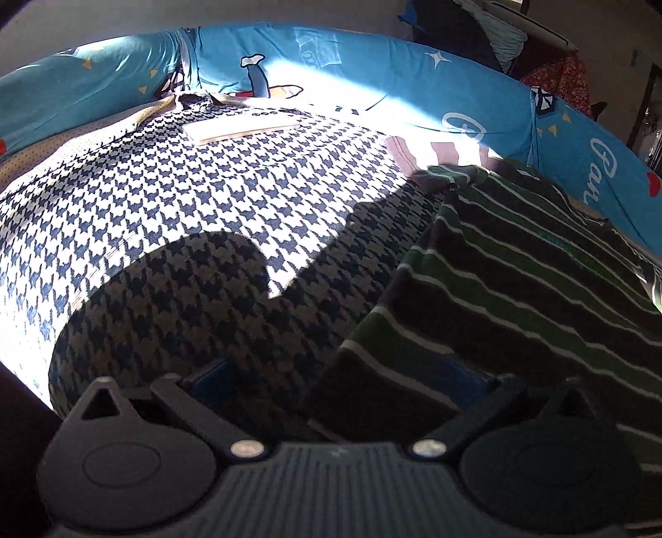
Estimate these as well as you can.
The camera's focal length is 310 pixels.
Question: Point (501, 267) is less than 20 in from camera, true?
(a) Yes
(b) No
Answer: (a)

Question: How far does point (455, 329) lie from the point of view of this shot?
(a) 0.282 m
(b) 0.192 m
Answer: (b)

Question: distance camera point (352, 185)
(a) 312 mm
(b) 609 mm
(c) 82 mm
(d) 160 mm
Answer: (a)

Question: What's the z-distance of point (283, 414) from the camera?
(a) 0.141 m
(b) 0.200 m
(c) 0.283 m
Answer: (a)

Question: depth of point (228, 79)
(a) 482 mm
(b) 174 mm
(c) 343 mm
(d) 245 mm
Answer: (a)

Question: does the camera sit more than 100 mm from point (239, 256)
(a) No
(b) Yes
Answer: (b)

